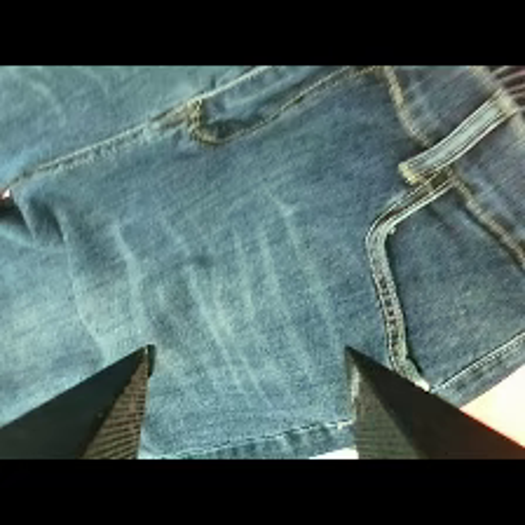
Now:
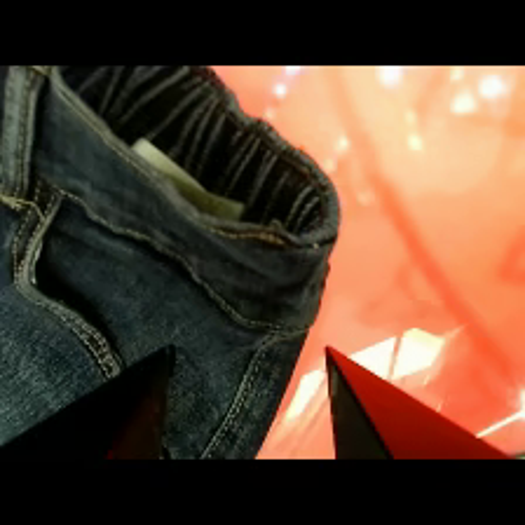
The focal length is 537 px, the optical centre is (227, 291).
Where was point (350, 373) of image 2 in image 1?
on the gripper
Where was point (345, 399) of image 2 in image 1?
on the gripper
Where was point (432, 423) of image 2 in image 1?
on the gripper
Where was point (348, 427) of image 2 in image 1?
on the gripper
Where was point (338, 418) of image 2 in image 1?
on the gripper
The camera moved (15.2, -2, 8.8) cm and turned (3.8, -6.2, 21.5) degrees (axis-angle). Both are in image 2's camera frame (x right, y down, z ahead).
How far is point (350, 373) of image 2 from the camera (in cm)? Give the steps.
Match in image 1: it moves with the camera, so can't triangulate
Estimated depth ≈ 14.3 cm
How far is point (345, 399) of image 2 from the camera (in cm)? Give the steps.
Match in image 1: it moves with the camera, so can't triangulate
Estimated depth ≈ 14.2 cm
